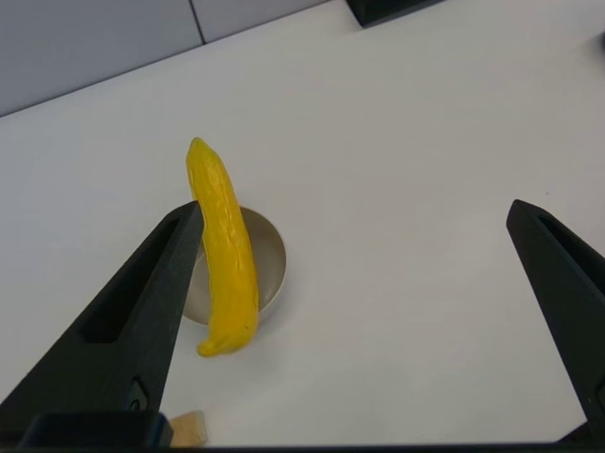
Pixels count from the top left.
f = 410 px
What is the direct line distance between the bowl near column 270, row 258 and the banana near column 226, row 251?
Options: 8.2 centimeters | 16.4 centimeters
8.2 centimeters
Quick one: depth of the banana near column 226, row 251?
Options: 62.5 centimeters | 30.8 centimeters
30.8 centimeters
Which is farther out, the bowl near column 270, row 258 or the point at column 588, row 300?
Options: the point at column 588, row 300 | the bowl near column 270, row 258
the bowl near column 270, row 258
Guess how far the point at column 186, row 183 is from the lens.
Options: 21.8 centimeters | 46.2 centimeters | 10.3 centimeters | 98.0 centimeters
46.2 centimeters
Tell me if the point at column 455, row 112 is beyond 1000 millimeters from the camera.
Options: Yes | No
No
